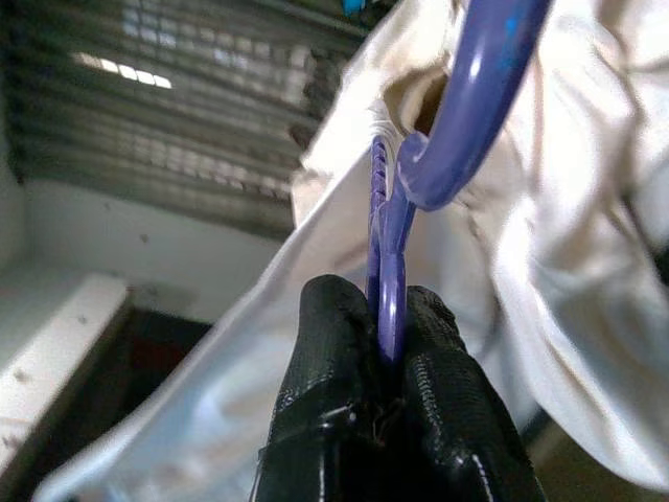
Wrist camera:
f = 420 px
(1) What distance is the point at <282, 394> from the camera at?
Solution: Looks like 6 centimeters.
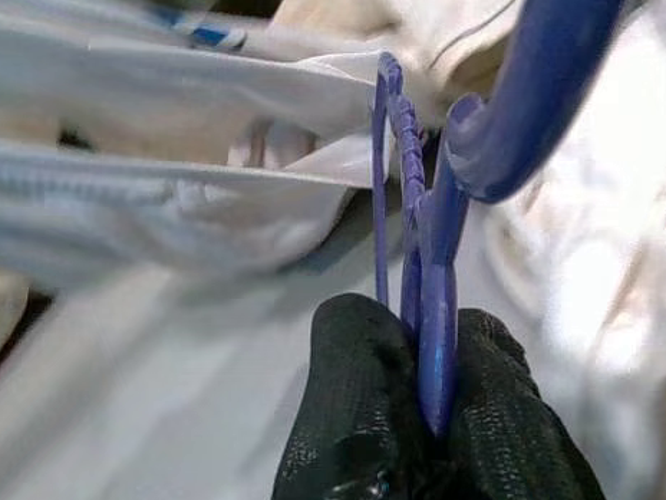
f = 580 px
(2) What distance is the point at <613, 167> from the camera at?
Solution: Looks like 21 centimeters.
